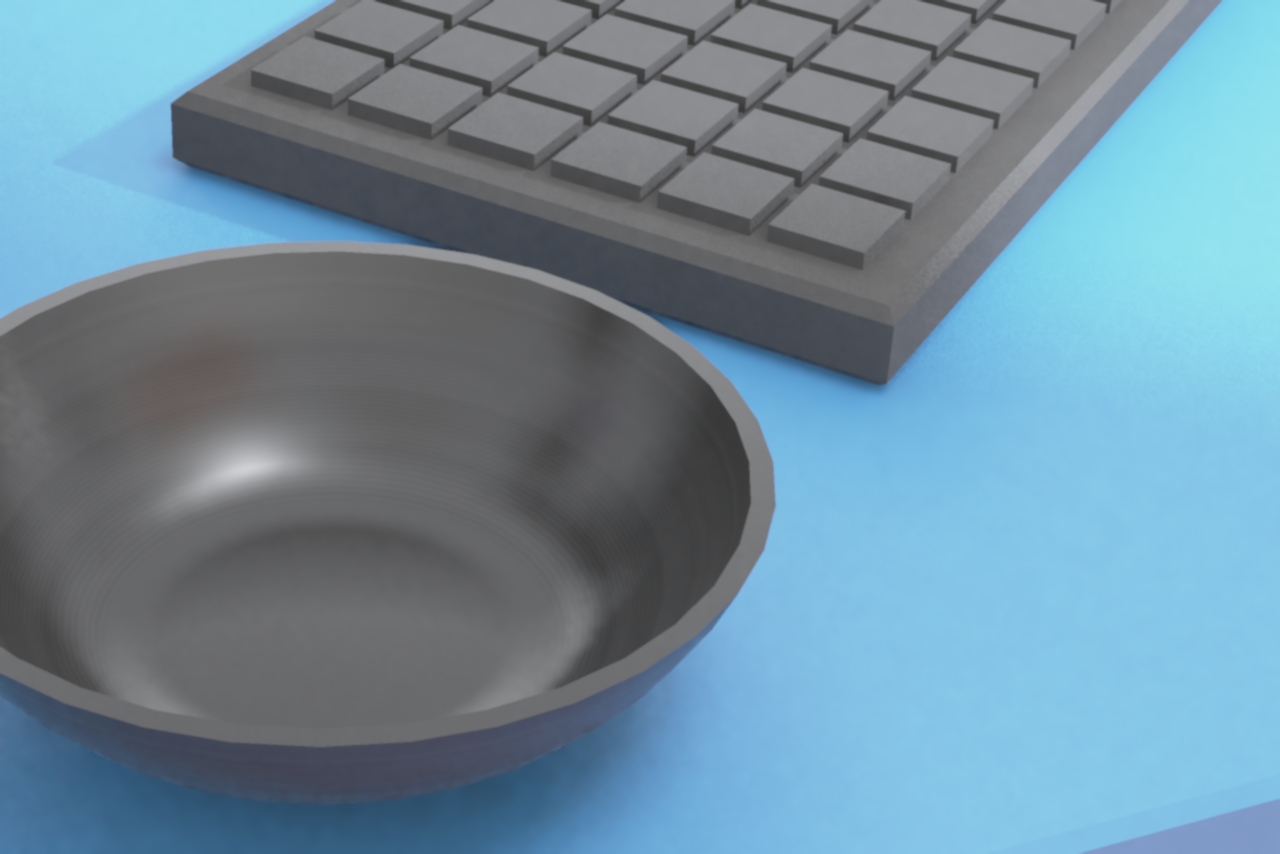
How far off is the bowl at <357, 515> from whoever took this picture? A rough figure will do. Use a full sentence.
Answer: The z-distance from the camera to the bowl at <357, 515> is 35 cm.
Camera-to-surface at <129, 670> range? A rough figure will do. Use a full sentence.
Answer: Looking through the camera, the surface at <129, 670> is about 32 cm away.
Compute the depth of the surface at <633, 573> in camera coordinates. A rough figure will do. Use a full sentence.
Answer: The camera sees the surface at <633, 573> at a depth of 34 cm.
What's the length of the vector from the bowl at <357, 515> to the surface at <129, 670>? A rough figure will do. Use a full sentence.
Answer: As the crow flies, the bowl at <357, 515> to the surface at <129, 670> is 4 cm.
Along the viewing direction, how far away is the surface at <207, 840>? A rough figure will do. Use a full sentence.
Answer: Relative to the camera, the surface at <207, 840> sits at a depth of 31 cm.
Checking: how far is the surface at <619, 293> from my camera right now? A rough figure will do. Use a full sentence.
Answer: From the lens, the surface at <619, 293> is about 41 cm away.
